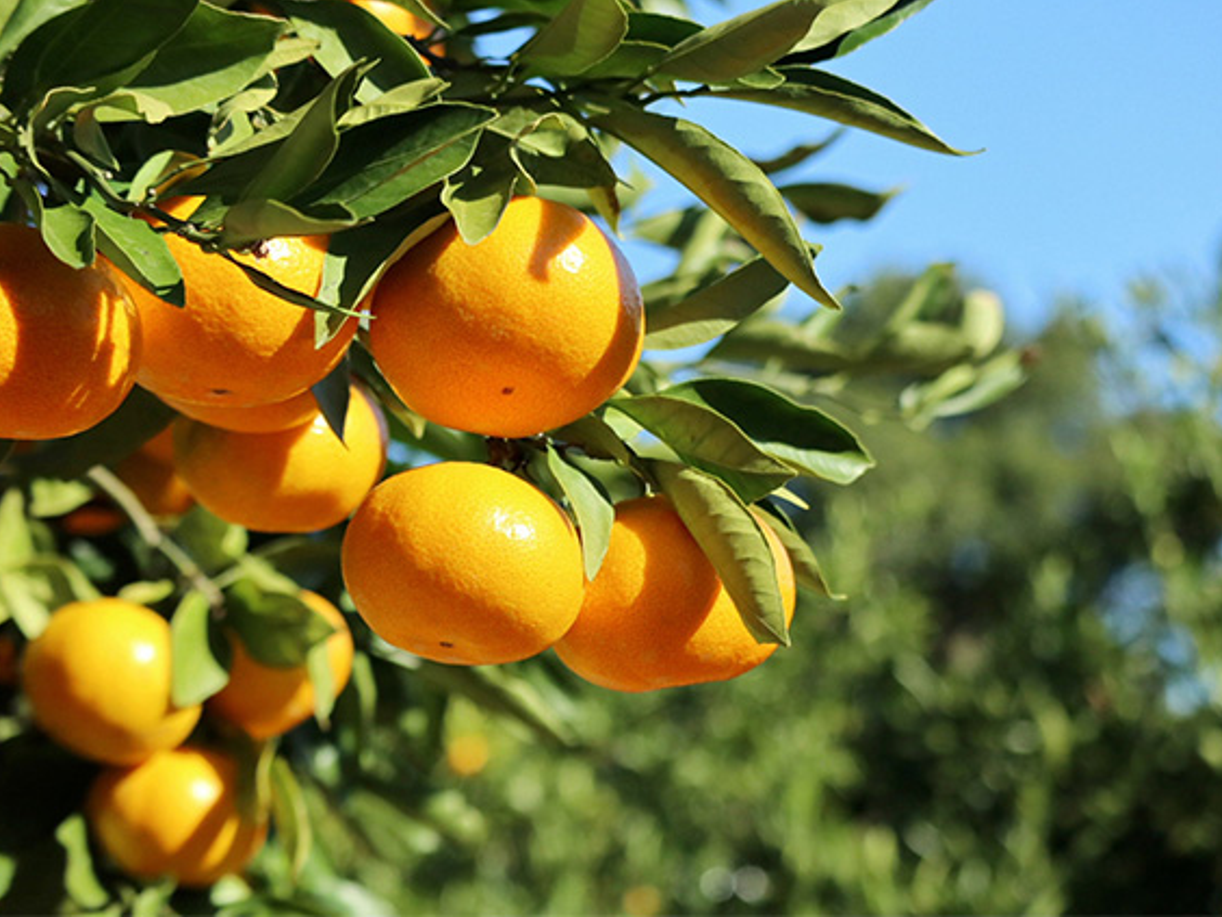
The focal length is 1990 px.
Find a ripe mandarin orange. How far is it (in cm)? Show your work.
Pixel: (510, 324)
Opposite edges: (373, 352), (640, 293)
Span in pixels = sqrt((640 - 373)**2 + (352 - 293)**2) = 273 px
True span ~ 6.9 cm
Distance from the camera = focal length * true span / span in pixels = 1990 * 6.9 / 273 = 50.3 cm
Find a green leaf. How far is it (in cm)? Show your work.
Pixel: (843, 107)
Opposite edges: (711, 89), (973, 152)
Span in pixels = sqrt((973 - 711)**2 + (152 - 89)**2) = 269 px
True span ~ 7.1 cm
Distance from the camera = focal length * true span / span in pixels = 1990 * 7.1 / 269 = 52.5 cm
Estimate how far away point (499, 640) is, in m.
0.517
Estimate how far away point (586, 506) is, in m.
0.529
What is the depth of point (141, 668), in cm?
69.5
